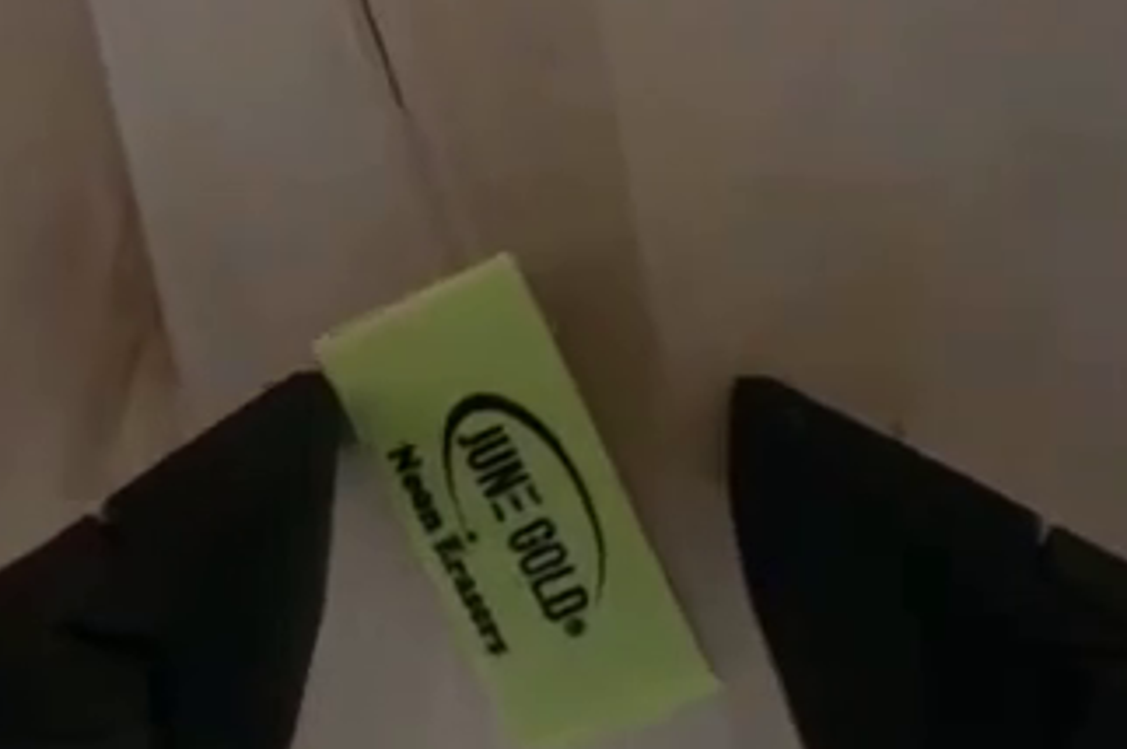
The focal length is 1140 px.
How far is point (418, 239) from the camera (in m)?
0.11
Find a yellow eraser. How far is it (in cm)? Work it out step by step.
Position in the image: (512, 505)
Edges: (412, 294), (619, 731)
Apparent size = sqrt((619 - 412)^2 + (731 - 294)^2) = 484 px
Actual size: about 4.7 cm
Depth = focal length * actual size / apparent size = 1140 * 4.7 / 484 = 11.1 cm
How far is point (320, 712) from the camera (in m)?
0.12
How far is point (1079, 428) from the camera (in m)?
0.11
